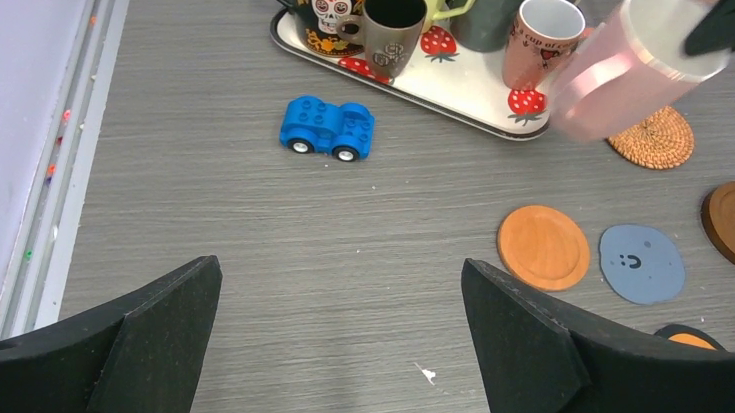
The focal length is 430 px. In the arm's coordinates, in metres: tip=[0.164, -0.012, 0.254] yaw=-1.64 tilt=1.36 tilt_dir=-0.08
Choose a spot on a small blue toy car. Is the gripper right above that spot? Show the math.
Small blue toy car: pixel (322, 127)
Spot straight below the gripper: (329, 371)
Gap right in the image ≈ -0.012 m
Gap up in the image ≈ 0.228 m
Image right, in the arm's axes = (cos(yaw), sin(yaw)) = (cos(-1.64), sin(-1.64)) = (-0.069, -0.998)
Image up, in the arm's axes = (-sin(yaw), cos(yaw)) = (0.998, -0.069)
Move = gap right · image right + gap up · image up = -0.012 · (-0.069, -0.998) + 0.228 · (0.998, -0.069) = (0.228, -0.004) m
New position = tip + move = (0.164, -0.012) + (0.228, -0.004) = (0.392, -0.016) m
Length of the move = √(0.228² + (-0.004)²) = 0.228 m
Lined up (within 0.02 m)? 0.228 ≥ 0.02, so no
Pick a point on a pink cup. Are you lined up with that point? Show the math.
Pink cup: pixel (629, 72)
Spot straight below the gripper: (329, 371)
Gap right in the image ≈ 0.206 m
Gap up in the image ≈ 0.175 m
Image right, in the arm's axes = (cos(yaw), sin(yaw)) = (cos(-1.64), sin(-1.64)) = (-0.069, -0.998)
Image up, in the arm's axes = (-sin(yaw), cos(yaw)) = (0.998, -0.069)
Move = gap right · image right + gap up · image up = 0.206 · (-0.069, -0.998) + 0.175 · (0.998, -0.069) = (0.160, -0.218) m
New position = tip + move = (0.164, -0.012) + (0.160, -0.218) = (0.324, -0.230) m
Length of the move = √(0.160² + (-0.218)²) = 0.270 m
Lined up (within 0.02 m)? 0.270 ≥ 0.02, so no
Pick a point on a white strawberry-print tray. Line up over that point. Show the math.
White strawberry-print tray: pixel (449, 79)
Spot straight below the gripper: (329, 371)
Gap right in the image ≈ 0.137 m
Gap up in the image ≈ 0.331 m
Image right, in the arm's axes = (cos(yaw), sin(yaw)) = (cos(-1.64), sin(-1.64)) = (-0.069, -0.998)
Image up, in the arm's axes = (-sin(yaw), cos(yaw)) = (0.998, -0.069)
Move = gap right · image right + gap up · image up = 0.137 · (-0.069, -0.998) + 0.331 · (0.998, -0.069) = (0.321, -0.160) m
New position = tip + move = (0.164, -0.012) + (0.321, -0.160) = (0.485, -0.172) m
Length of the move = √(0.321² + (-0.160)²) = 0.359 m
Lined up before moving (within 0.02 m)? 0.359 ≥ 0.02, so no
